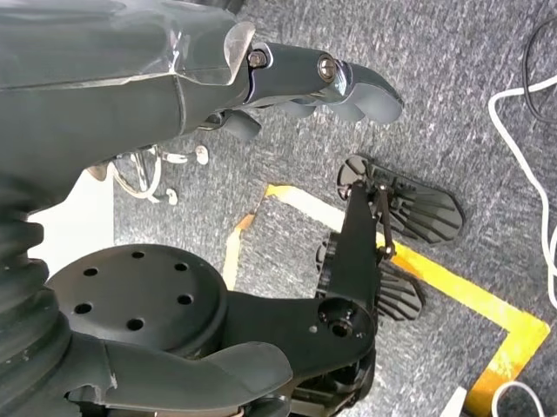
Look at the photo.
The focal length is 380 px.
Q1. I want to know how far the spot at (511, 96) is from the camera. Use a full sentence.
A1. The spot at (511, 96) appears at a camera distance of 51.0 centimetres.

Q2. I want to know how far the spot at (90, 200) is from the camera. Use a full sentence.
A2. The spot at (90, 200) appears at a camera distance of 132.0 centimetres.

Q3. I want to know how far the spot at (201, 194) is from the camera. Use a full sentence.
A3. The spot at (201, 194) appears at a camera distance of 104.5 centimetres.

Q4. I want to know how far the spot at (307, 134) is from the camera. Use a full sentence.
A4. The spot at (307, 134) appears at a camera distance of 76.0 centimetres.

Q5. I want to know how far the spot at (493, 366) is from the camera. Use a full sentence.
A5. The spot at (493, 366) appears at a camera distance of 62.7 centimetres.

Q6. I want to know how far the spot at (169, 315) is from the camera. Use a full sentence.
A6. The spot at (169, 315) appears at a camera distance of 23.0 centimetres.

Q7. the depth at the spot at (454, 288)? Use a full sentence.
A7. Measured from the camera, the spot at (454, 288) is 64.2 centimetres away.

